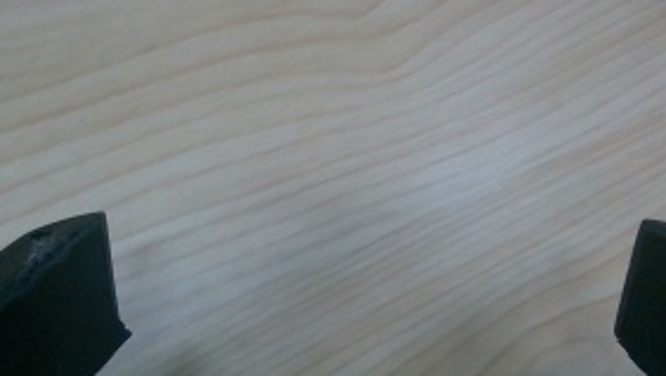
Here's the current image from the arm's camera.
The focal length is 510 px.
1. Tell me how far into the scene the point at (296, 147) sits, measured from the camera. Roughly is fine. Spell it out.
fourteen centimetres
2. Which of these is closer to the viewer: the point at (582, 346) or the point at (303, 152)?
the point at (582, 346)
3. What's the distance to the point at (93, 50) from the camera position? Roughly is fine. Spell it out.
fifteen centimetres
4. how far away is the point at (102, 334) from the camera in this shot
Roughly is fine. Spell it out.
eight centimetres
